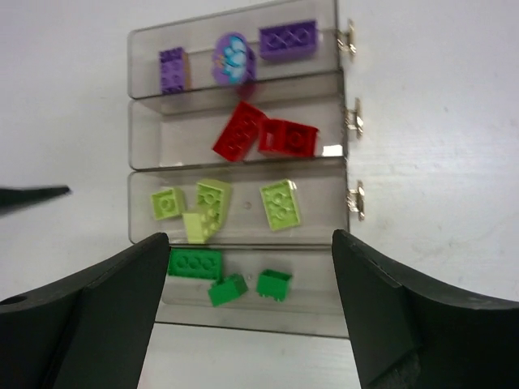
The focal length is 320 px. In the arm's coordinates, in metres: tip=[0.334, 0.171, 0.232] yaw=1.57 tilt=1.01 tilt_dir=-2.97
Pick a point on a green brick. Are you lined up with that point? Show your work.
Green brick: at (278, 196)
Spot straight below the gripper: (307, 235)
Error right in the image ≈ -0.027 m
Error up in the image ≈ 0.040 m
Image right, in the arm's axes = (cos(yaw), sin(yaw)) = (cos(1.57), sin(1.57)) = (0.001, 1.000)
Image up, in the arm's axes = (-sin(yaw), cos(yaw)) = (-1.000, 0.001)
Move = error right × image right + error up × image up = -0.027 × (0.001, 1.000) + 0.040 × (-1.000, 0.001) = (-0.040, -0.027) m
Goal = tip + move = (0.334, 0.171) + (-0.040, -0.027) = (0.294, 0.144) m
Distance to move = √((-0.040)² + (-0.027)²) = 0.048 m
Lined up (within 0.02 m)? 0.048 ≥ 0.02, so no
